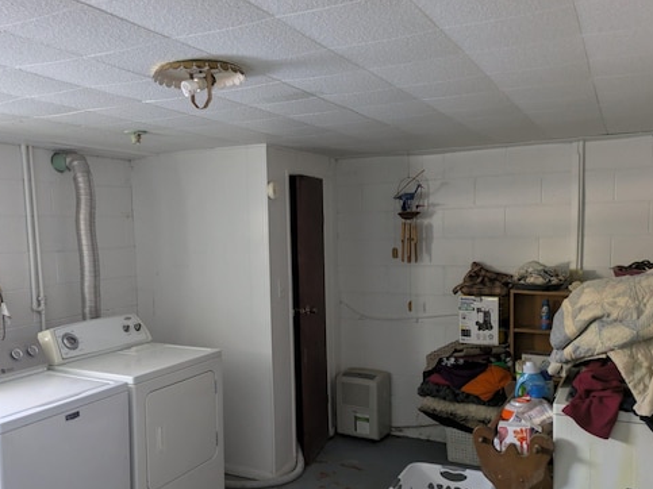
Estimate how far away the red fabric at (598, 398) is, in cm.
205.5
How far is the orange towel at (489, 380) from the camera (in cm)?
361.1
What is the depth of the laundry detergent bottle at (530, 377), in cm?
254.3
